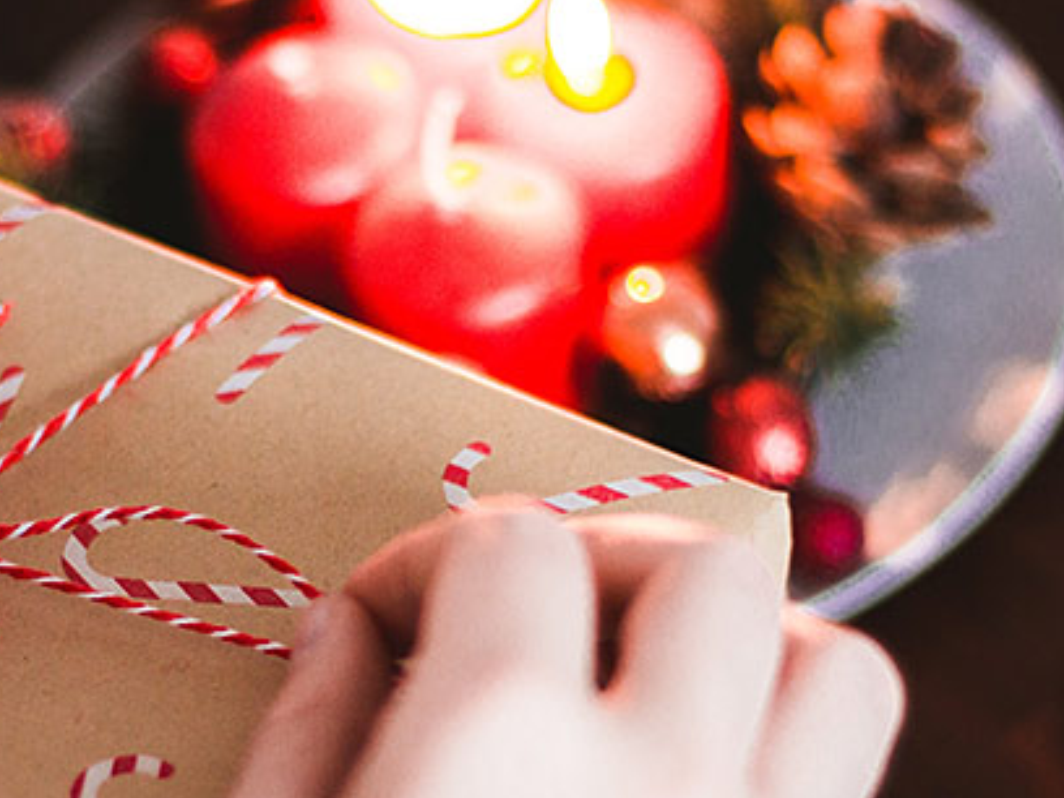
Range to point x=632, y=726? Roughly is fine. ~37cm.
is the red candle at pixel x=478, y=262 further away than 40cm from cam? Yes.
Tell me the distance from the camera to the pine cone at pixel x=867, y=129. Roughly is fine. ~59cm.
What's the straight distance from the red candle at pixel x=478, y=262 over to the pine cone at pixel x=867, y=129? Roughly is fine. ~10cm.
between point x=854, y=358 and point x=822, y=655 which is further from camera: Point x=854, y=358.
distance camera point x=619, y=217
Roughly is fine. ~60cm.
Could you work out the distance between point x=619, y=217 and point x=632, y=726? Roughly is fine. ~24cm.
